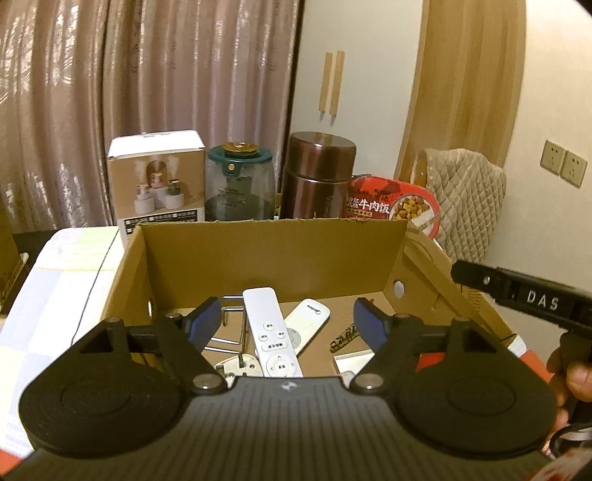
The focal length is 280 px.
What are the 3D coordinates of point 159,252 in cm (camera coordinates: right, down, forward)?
(-14.3, 1.9, 28.2)

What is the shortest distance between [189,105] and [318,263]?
107.5 centimetres

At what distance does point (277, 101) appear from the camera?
3.958 feet

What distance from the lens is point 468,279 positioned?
0.582 ft

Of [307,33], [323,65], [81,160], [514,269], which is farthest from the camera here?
[81,160]

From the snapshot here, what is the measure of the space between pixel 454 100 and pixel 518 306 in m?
0.621

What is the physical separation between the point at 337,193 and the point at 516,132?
0.776m

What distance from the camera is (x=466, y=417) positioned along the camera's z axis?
0.040 meters

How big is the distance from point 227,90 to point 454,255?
1.101 m

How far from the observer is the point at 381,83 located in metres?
0.600

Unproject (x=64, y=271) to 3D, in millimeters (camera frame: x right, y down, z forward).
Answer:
(-371, 60, 342)

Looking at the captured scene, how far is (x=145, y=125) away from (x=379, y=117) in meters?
0.988

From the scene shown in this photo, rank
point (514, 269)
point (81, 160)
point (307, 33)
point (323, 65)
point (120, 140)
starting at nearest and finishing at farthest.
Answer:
point (120, 140) → point (514, 269) → point (323, 65) → point (307, 33) → point (81, 160)

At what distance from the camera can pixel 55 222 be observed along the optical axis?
1.134 m

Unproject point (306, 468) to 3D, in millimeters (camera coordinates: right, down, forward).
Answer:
(3, 41, 36)

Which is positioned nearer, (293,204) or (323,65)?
(293,204)

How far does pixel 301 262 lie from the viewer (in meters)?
0.336

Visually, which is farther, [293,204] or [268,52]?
[268,52]

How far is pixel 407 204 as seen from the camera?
1.602 feet

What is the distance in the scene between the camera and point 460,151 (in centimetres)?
57.5

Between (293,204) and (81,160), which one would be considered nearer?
(293,204)

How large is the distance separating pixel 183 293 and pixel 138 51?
1.139 m

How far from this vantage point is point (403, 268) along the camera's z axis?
0.357 metres
